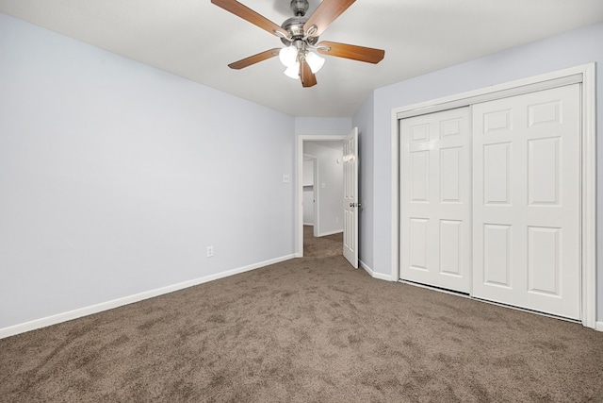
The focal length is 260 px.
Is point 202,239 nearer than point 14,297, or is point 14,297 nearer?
point 14,297

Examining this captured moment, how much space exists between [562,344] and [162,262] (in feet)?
11.5

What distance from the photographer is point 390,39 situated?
2215 mm

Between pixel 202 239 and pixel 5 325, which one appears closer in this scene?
pixel 5 325

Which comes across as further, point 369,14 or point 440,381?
point 369,14

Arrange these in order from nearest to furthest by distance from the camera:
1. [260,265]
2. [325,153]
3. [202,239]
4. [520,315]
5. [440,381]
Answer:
1. [440,381]
2. [520,315]
3. [202,239]
4. [260,265]
5. [325,153]

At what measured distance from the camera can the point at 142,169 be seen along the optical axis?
266 cm

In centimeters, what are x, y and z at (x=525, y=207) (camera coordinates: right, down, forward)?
(203, 5, 235)

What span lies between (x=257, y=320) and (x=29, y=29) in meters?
2.92

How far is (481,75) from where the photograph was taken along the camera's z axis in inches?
99.7

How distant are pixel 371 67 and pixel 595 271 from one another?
258cm

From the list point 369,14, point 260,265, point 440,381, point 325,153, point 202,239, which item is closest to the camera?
point 440,381

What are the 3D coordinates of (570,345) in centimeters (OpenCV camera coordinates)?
(185, 99, 179)

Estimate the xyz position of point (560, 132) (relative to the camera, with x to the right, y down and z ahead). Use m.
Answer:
(2.17, -0.58, 2.18)

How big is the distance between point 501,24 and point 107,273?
3.95 m

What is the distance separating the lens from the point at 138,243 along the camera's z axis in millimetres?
2627

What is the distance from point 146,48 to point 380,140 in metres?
2.64

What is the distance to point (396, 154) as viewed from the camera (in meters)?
3.15

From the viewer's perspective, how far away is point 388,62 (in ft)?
8.61

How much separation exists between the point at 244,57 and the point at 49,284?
2566 millimetres

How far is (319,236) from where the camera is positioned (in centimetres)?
675

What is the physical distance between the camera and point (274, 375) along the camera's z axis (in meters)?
1.51

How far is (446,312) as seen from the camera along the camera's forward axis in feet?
7.61
